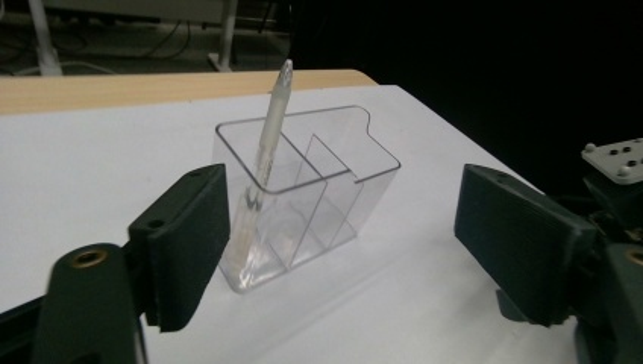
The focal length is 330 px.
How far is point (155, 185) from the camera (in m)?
0.273
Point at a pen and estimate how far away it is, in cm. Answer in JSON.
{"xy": [250, 199], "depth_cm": 17.7}
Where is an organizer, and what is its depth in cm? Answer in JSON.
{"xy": [301, 188], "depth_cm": 18.0}
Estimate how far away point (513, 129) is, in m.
0.822
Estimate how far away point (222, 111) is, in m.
0.379
